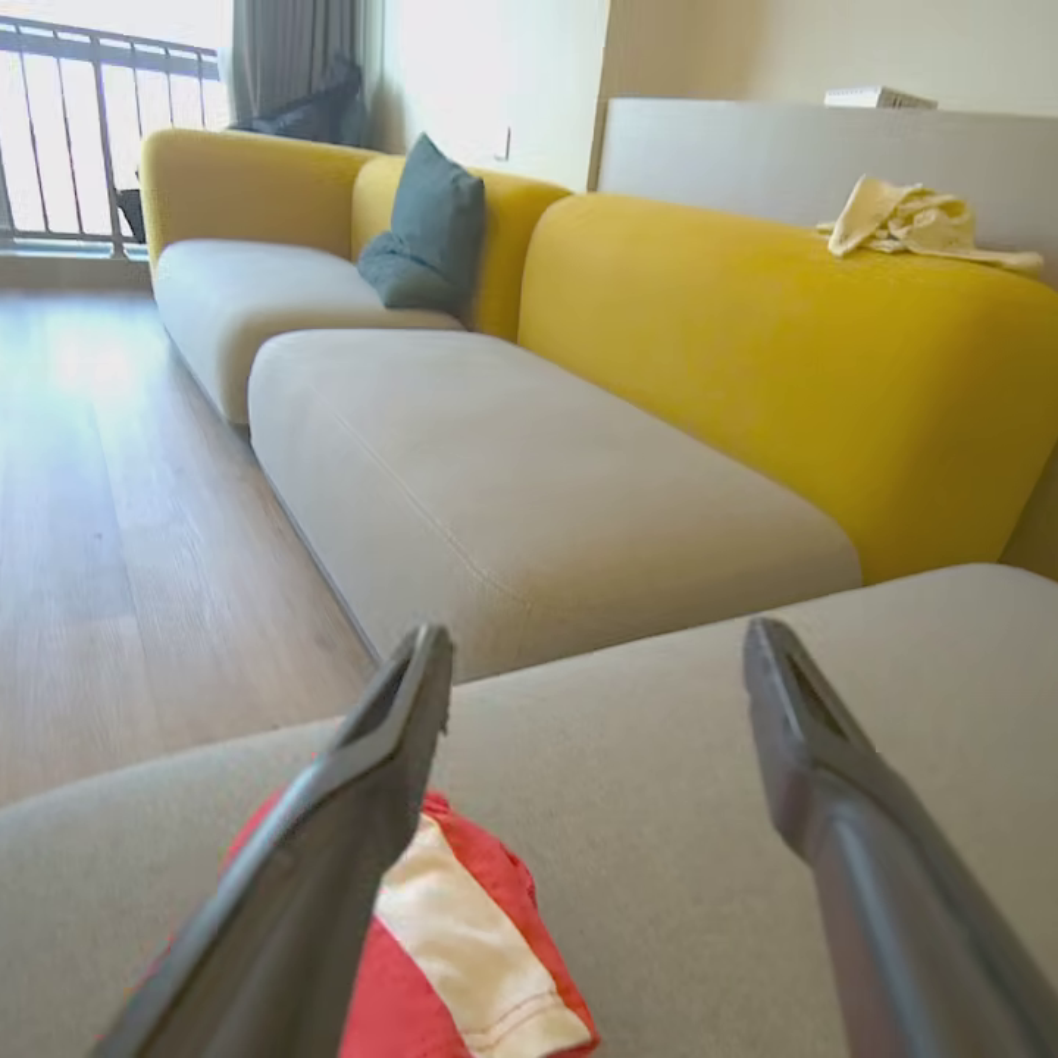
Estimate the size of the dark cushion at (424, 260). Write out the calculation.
True span ~ 31.2 cm
Opposite edges: (401, 308), (467, 172)
Span in the image = sqrt((467 - 401)**2 + (308 - 172)**2) = 151 px
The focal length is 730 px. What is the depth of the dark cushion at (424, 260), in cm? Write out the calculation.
Distance = focal length * true span / span in the image = 730 * 31.2 / 151 = 150.8 cm
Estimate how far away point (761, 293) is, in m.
0.975
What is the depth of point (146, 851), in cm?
37.6
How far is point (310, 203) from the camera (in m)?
2.179
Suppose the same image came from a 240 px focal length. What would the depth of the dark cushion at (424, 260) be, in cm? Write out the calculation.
Distance = focal length * true span / span in the image = 240 * 31.2 / 151 = 49.6 cm
